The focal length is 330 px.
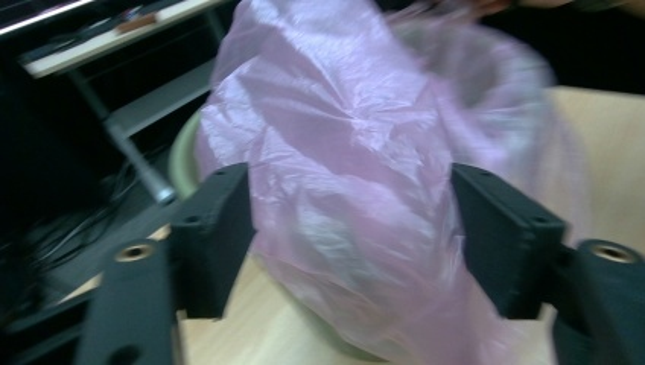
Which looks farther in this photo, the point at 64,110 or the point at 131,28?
the point at 64,110

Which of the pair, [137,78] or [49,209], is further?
[137,78]

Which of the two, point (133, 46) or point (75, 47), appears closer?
point (75, 47)

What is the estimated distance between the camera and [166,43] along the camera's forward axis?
5.810 ft

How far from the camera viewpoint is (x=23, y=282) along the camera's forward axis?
1.236 meters

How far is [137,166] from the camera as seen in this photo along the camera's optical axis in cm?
176.9

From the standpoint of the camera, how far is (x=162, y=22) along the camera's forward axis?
1.296m

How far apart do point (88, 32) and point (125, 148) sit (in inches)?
22.70

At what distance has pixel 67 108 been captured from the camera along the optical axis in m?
1.517

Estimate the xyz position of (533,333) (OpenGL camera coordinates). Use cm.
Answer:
(16.5, -11.8, -25.6)

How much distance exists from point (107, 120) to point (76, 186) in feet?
1.191

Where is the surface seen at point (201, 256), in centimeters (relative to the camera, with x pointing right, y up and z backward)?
(-2.7, -1.6, -7.3)

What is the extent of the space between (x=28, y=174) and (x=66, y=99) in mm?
375

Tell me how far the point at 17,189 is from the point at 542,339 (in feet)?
6.194

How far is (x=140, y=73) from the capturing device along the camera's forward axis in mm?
1753

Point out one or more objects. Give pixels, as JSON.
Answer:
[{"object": "bag", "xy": [358, 189]}]

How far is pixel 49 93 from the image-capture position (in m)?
1.454

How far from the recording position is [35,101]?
4.259 feet
